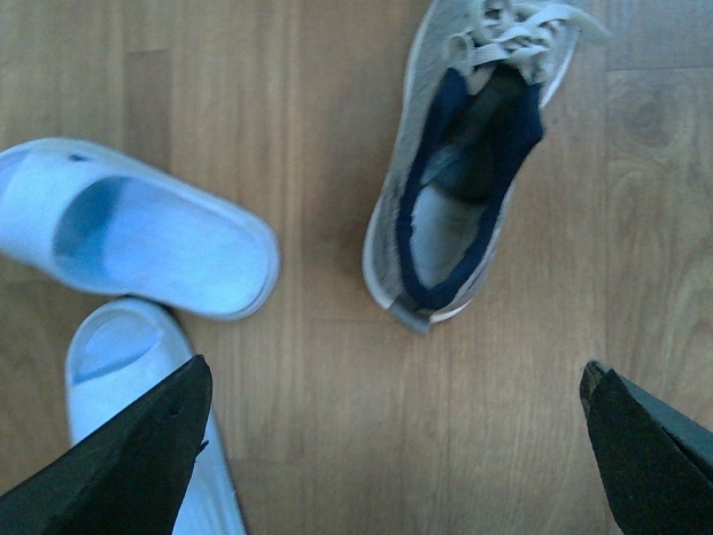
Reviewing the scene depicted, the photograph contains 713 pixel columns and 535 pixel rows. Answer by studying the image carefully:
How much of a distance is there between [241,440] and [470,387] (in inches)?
6.86

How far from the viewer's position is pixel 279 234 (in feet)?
1.119

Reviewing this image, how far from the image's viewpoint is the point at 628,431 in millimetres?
84

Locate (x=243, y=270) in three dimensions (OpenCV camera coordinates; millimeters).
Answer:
(-81, 2, 328)

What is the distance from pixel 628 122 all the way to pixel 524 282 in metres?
0.131

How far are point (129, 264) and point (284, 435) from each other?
16.9 cm

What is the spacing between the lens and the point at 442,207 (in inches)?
11.36

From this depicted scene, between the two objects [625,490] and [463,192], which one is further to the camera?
[463,192]

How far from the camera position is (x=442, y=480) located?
1.071 ft

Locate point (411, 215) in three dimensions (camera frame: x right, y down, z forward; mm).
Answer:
(29, -27, 240)

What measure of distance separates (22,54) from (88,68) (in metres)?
0.059

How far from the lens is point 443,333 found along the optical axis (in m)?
0.327

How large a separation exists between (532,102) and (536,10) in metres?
0.051

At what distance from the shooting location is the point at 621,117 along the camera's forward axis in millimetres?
317

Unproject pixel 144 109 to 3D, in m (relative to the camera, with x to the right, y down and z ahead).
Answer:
(-0.166, -0.123, 0.355)

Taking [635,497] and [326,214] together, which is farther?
[326,214]

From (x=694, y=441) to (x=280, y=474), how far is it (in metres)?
0.314

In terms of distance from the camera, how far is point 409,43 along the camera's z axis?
335 mm

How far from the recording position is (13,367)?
14.15 inches

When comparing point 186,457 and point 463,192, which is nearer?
point 186,457

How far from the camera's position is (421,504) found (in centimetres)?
32.8
